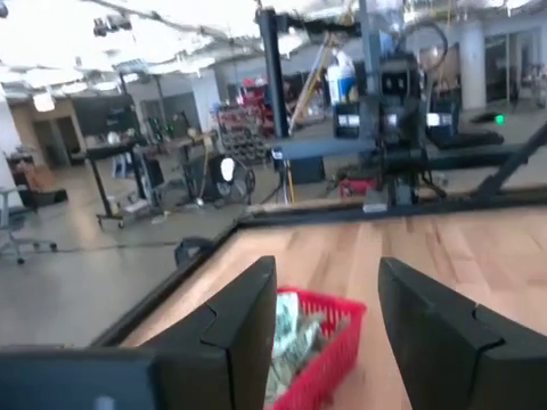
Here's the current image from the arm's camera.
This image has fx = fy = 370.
Input: Is the red basket near column 310, row 391 positioned less than 20 in from the arm's fingertips?
1. No
2. Yes
Output: 2.
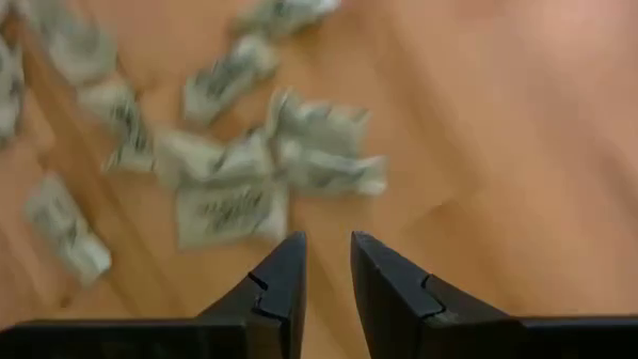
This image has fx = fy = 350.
Input: Is the crinkled packet near column 223, row 81 positioned less than 10 in from the arm's fingertips?
1. Yes
2. No
Output: 1.
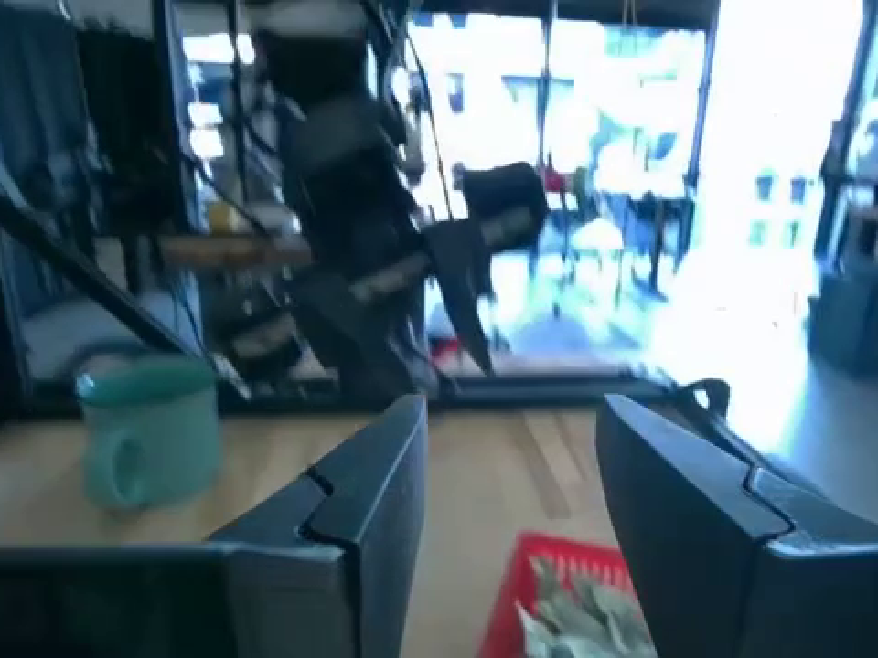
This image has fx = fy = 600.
Input: Is the mug near column 149, row 401 positioned less than 40 in from the arm's fingertips?
1. Yes
2. No
Output: 1.
